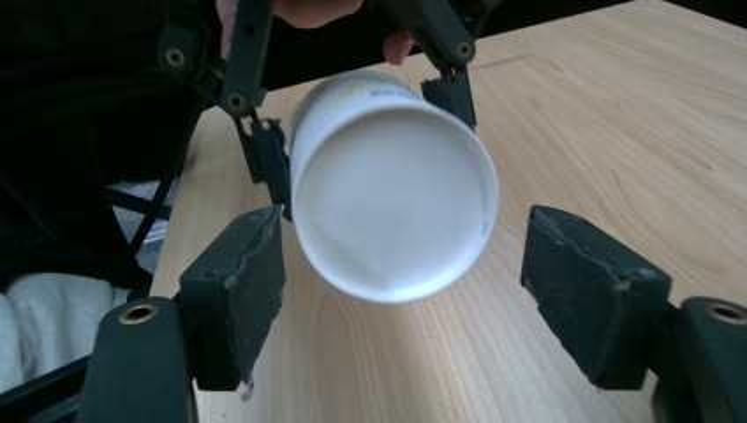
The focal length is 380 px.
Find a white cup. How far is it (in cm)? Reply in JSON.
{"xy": [395, 194], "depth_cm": 10.2}
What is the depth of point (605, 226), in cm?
25.0
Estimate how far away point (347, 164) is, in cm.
9.9
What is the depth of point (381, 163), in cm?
9.9
